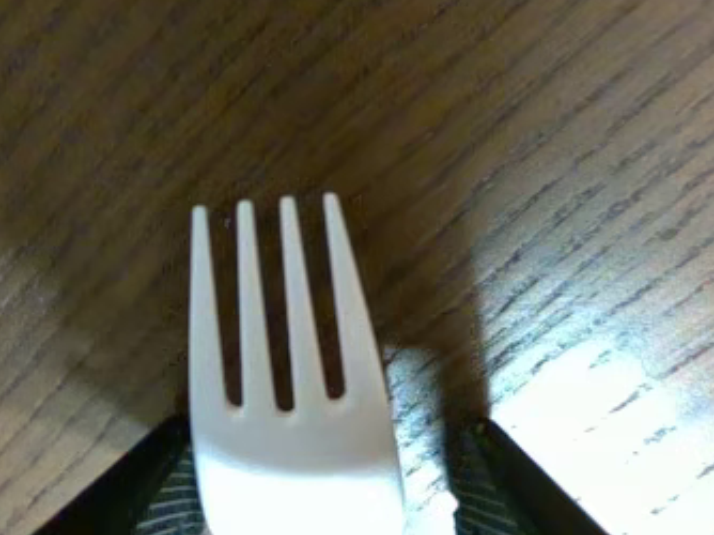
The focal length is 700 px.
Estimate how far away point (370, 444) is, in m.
0.083
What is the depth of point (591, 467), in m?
0.096
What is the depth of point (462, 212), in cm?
8.2
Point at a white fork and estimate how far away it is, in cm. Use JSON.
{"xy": [298, 469], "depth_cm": 8.3}
